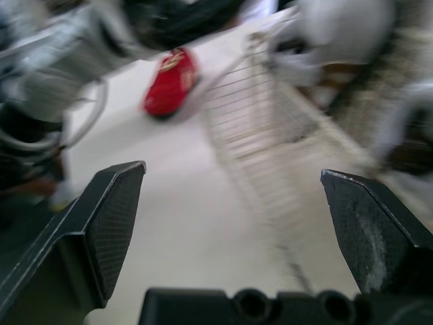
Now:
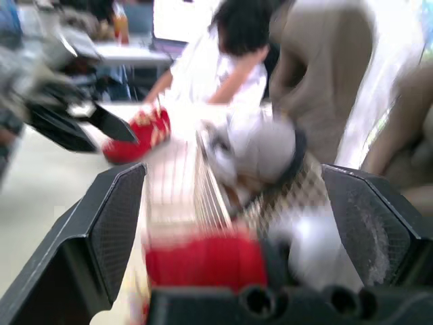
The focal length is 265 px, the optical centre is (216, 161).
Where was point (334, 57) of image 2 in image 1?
out of view
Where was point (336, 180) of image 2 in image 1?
on the gripper
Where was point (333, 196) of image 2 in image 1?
on the gripper
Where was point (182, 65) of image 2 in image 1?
out of view
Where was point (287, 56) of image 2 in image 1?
out of view
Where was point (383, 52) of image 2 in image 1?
out of view
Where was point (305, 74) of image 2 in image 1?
out of view
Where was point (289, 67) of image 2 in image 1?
out of view
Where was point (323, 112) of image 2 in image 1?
out of view
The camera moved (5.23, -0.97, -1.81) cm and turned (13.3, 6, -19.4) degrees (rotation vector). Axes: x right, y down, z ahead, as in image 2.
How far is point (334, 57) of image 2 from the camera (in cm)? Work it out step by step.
In image 1: out of view, so can't triangulate
Estimated depth ≈ 21.7 cm
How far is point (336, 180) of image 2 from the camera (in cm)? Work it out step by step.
In image 1: it moves with the camera, so can't triangulate
Estimated depth ≈ 9.4 cm
